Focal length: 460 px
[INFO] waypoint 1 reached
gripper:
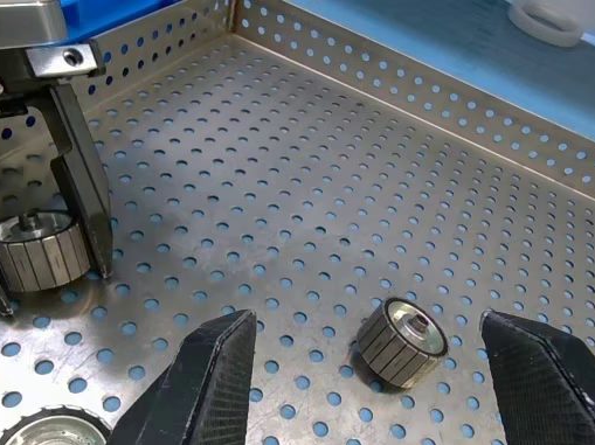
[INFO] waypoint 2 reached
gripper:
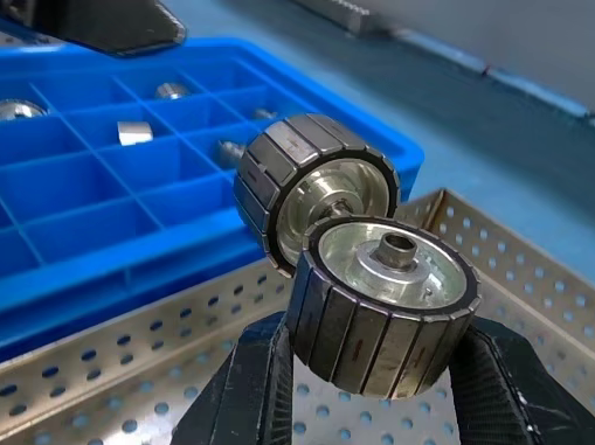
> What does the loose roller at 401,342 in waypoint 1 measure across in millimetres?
33 millimetres
